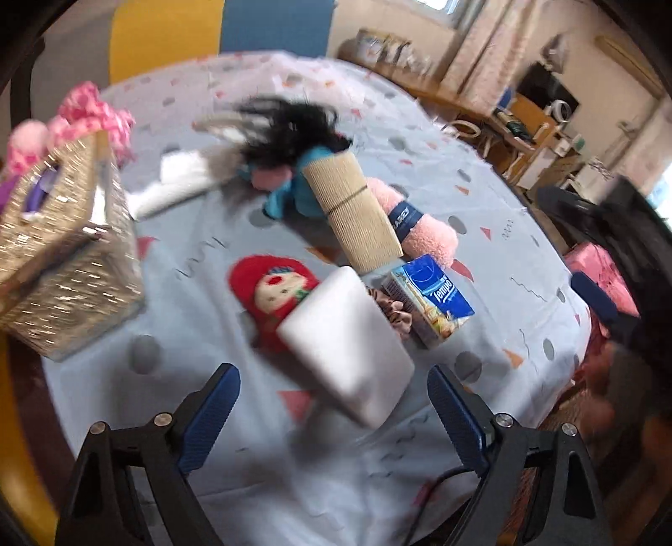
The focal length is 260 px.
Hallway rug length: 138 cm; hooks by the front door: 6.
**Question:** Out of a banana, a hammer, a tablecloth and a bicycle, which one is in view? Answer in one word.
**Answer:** Tablecloth

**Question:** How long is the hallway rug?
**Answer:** The hallway rug is 138 cm long.

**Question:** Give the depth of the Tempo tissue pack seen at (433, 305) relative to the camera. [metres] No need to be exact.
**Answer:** 0.21 m

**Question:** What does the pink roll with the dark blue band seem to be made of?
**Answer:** It seems to be made of soft, fuzzy fabric, like a towel.

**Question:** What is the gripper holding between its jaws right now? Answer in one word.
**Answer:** Nothing

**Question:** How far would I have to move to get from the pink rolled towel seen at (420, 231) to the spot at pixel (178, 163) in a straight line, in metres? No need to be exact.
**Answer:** 0.27 m

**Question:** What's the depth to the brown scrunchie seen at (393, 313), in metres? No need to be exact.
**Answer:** 0.21 m

